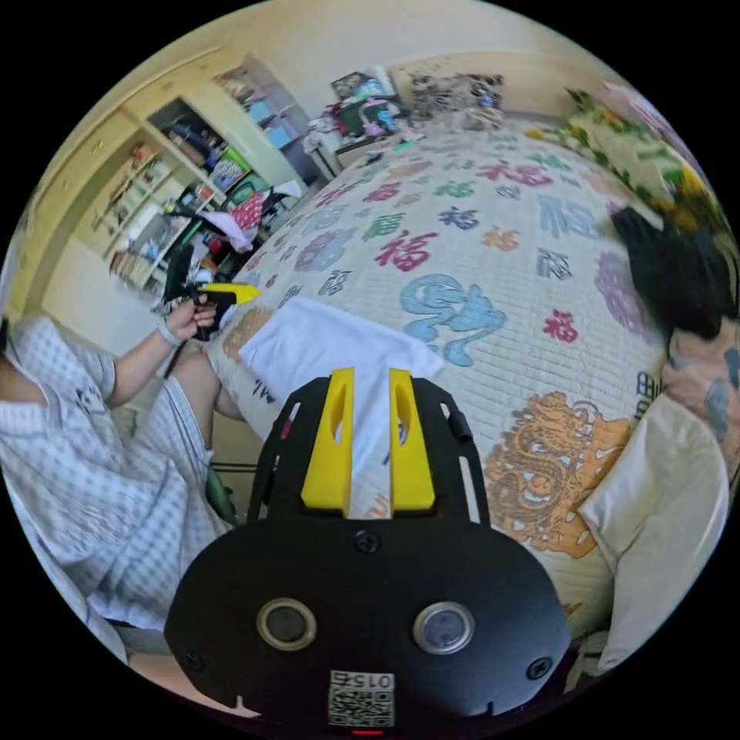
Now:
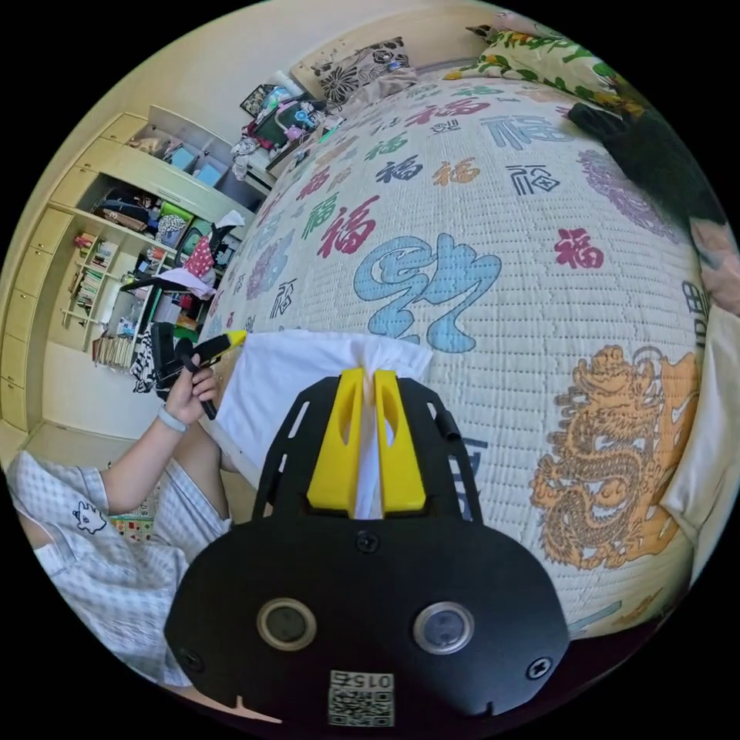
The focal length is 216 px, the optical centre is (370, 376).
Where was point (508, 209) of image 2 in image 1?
[525, 283]
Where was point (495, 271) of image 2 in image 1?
[499, 323]
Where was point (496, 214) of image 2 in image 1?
[516, 284]
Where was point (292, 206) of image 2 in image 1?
[357, 204]
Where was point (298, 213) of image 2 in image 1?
[363, 214]
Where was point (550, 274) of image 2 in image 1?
[535, 336]
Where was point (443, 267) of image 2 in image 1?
[467, 308]
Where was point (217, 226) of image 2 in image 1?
[275, 190]
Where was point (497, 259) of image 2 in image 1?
[504, 315]
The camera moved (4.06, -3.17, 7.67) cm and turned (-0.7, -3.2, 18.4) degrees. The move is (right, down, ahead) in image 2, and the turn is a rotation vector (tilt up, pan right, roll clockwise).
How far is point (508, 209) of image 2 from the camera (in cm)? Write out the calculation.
Same point in image 1: (525, 283)
Lens distortion: too large to triangulate
Depth by eye ≈ 14.9 cm
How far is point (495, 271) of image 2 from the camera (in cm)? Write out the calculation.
Same point in image 1: (499, 323)
Lens distortion: too large to triangulate
Depth by eye ≈ 15.2 cm
